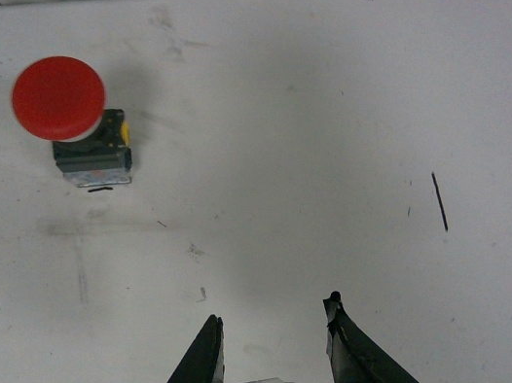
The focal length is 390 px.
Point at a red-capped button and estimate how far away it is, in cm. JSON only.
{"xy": [58, 94], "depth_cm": 16.4}
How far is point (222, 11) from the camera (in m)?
0.263
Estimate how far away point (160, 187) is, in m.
0.234
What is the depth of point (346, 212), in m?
0.237
